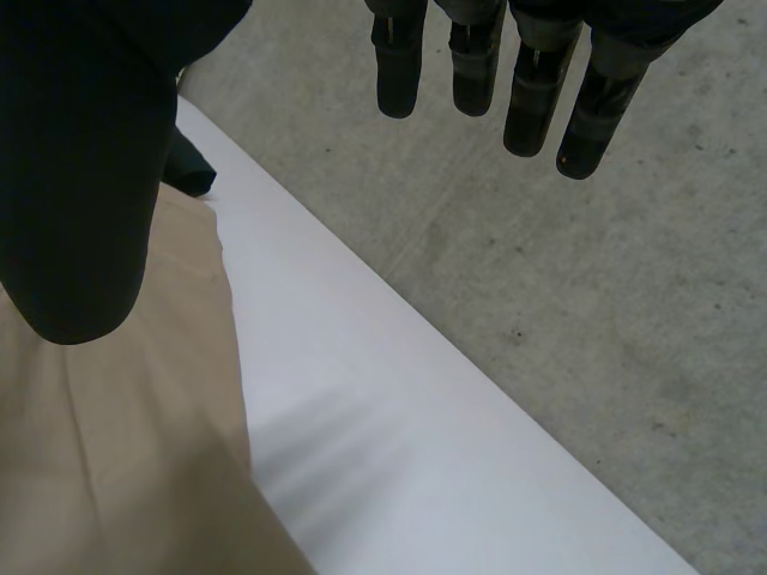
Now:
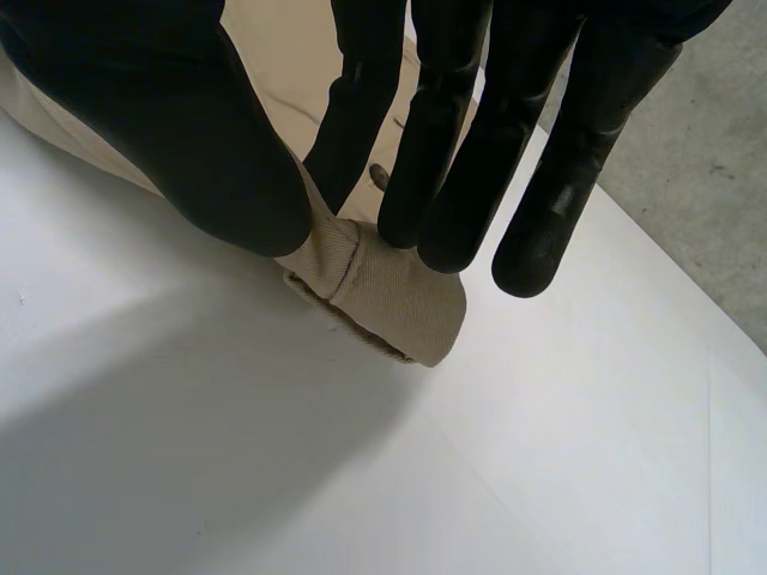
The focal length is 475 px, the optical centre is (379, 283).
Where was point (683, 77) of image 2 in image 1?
[611, 343]
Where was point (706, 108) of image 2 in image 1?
[636, 371]
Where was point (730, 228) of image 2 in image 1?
[683, 483]
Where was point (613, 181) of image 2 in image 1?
[564, 432]
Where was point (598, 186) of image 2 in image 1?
[551, 437]
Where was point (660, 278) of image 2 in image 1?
[628, 555]
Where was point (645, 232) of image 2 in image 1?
[603, 485]
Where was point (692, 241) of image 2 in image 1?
[650, 495]
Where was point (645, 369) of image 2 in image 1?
out of view
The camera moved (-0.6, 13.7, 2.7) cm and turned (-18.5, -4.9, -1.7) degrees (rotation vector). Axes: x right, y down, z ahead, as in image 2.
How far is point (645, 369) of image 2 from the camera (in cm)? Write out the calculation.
Same point in image 1: out of view, so can't triangulate
Depth by eye ≈ 34.0 cm
